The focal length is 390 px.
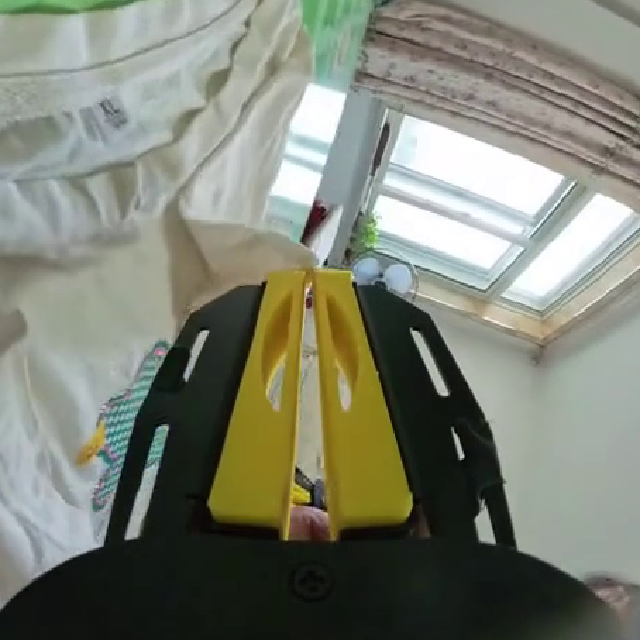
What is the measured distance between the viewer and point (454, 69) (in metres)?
1.35

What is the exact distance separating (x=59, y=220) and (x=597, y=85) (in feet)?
6.42

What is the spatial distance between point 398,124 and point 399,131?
0.07m

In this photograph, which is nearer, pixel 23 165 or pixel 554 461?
pixel 23 165

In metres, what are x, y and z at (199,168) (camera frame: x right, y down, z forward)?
(-0.062, -0.077, 0.186)

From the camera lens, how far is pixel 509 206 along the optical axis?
2.62 m

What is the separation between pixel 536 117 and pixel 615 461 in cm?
216.0

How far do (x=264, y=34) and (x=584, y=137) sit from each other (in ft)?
6.28

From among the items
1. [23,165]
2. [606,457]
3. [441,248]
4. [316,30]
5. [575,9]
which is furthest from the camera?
[441,248]

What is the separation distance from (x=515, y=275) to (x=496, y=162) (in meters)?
1.00

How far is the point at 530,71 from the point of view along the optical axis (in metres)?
1.29

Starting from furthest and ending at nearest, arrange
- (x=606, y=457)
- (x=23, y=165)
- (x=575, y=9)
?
(x=606, y=457) > (x=575, y=9) > (x=23, y=165)

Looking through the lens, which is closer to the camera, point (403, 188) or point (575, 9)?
point (575, 9)

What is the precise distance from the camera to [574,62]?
4.233ft

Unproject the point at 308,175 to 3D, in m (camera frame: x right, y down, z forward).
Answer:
(-0.015, -0.200, 0.524)

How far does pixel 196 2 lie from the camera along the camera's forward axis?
12.0cm

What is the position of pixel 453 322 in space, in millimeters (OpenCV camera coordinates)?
(1179, 31, 3401)

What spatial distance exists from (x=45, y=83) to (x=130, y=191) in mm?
65

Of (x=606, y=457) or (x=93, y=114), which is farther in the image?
(x=606, y=457)

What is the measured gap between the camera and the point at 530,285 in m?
3.11

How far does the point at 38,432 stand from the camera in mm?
133

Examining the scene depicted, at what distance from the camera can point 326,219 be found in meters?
1.32

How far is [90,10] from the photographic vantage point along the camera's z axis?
7.8cm
